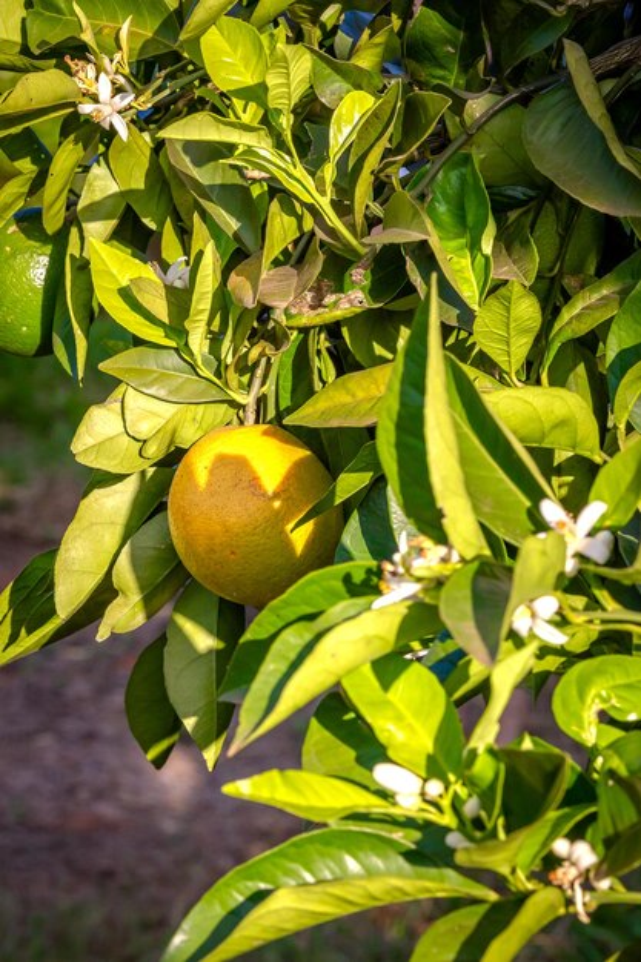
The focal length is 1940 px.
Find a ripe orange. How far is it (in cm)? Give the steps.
Position in the image: (251, 512)
Endpoints: (237, 427), (265, 604)
Apparent span = √((265 - 237)² + (604 - 427)²) = 179 px
True span ≈ 7.7 cm
Depth = focal length · true span / apparent span = 1940 · 7.7 / 179 = 83.5 cm
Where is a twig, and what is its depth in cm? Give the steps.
Position in the image: (255, 392)
Endpoints: (248, 423), (265, 355)
Apparent span = √((265 - 248)² + (423 - 355)²) = 70 px
True span ≈ 3.1 cm
Depth = focal length · true span / apparent span = 1940 · 3.1 / 70 = 85.9 cm
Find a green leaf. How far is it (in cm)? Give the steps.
Position in the image: (446, 447)
Endpoints: (434, 281), (464, 555)
Apparent span = √((464 - 434)² + (555 - 281)²) = 276 px
True span ≈ 9.4 cm
Depth = focal length · true span / apparent span = 1940 · 9.4 / 276 = 66.1 cm
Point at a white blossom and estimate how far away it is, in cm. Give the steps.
Position in the image: (577, 872)
Endpoints: (569, 839), (587, 922)
Apparent span = √((587 - 569)² + (922 - 839)²) = 85 px
True span ≈ 3.0 cm
Depth = focal length · true span / apparent span = 1940 · 3.0 / 85 = 68.5 cm
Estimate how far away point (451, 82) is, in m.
0.89
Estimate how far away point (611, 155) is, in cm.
80.7
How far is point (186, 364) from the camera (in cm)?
85.3
